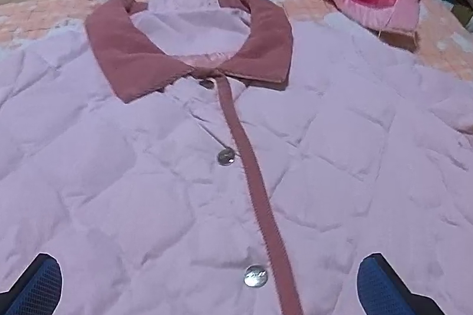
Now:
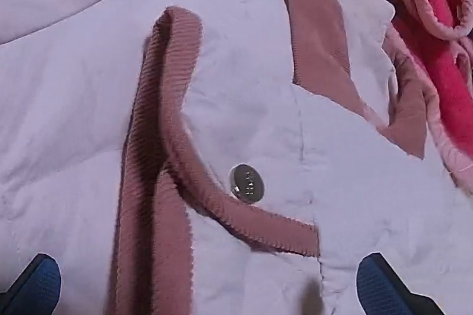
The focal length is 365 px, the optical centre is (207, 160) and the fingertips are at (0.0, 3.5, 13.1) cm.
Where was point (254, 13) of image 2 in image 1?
[70, 76]
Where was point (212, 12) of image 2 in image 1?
[42, 97]
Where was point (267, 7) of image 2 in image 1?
[78, 65]
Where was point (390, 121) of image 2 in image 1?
[241, 48]
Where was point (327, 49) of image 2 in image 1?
[130, 52]
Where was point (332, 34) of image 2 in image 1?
[130, 42]
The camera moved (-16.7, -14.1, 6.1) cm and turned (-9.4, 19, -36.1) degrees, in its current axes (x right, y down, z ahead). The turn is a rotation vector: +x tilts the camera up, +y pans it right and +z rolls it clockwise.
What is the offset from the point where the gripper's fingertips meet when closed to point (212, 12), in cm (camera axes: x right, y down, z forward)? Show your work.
Same point in image 1: (42, 97)
Lens distortion: too large to triangulate
Depth by eye ≈ 18.0 cm
Right of the camera ≈ 0.2 cm
Down from the camera ≈ -7.8 cm
From the fingertips = (right, down, depth) - fingertips = (0.2, -7.8, 18.0) - (0.0, 3.5, 13.1) = (0.2, -11.3, 4.9) cm
Between the fingers? no
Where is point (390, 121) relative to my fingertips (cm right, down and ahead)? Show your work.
Same point in image 1: (241, 48)
Lens distortion: too large to triangulate
Depth by eye ≈ 31.7 cm
Right of the camera ≈ 17.6 cm
Down from the camera ≈ -3.7 cm
From the fingertips = (right, down, depth) - fingertips = (17.6, -3.7, 31.7) - (0.0, 3.5, 13.1) = (17.6, -7.2, 18.6) cm
Between the fingers? no
